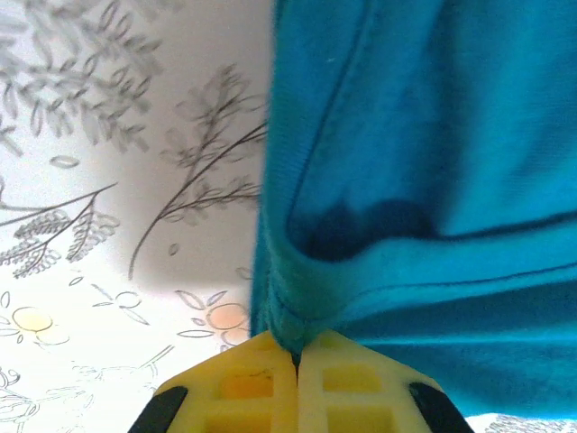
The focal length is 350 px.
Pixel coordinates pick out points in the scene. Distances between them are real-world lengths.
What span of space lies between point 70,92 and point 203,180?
0.110 feet

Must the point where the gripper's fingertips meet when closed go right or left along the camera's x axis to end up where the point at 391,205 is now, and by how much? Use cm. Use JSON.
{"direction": "right", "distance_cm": 2.5}

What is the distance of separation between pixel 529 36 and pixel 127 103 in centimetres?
8.9

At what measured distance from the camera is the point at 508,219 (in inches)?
3.80

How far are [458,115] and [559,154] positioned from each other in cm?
3.0

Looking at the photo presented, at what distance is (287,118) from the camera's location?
0.267 ft

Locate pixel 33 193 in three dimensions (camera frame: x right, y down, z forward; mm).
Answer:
(-63, -6, 85)

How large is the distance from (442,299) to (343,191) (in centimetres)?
4.8

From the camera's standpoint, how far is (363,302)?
99 mm

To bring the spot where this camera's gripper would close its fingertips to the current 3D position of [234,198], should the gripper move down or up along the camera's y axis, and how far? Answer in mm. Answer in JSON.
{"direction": "up", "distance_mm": 39}

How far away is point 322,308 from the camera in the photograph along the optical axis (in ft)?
0.281

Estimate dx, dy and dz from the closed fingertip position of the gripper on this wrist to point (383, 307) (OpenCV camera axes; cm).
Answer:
(2.5, -0.8, 1.0)

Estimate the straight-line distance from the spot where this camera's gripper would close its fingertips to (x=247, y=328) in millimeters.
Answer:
27

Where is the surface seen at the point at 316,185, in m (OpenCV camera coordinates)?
(0.006, -0.008, 0.088)

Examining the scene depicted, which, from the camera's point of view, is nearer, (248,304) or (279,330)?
(279,330)

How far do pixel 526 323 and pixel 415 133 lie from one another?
0.233 feet

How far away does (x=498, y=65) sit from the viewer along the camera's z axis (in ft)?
0.252

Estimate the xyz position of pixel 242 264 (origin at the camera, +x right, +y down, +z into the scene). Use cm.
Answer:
(-1.4, 1.4, 10.2)

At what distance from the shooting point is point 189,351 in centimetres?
11.8

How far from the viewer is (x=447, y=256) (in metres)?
0.098

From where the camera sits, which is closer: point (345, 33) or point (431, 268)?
point (345, 33)

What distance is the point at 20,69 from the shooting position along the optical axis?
71mm

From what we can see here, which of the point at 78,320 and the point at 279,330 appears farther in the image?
the point at 78,320

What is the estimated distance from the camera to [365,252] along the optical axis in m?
0.094

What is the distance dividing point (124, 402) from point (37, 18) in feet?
0.404
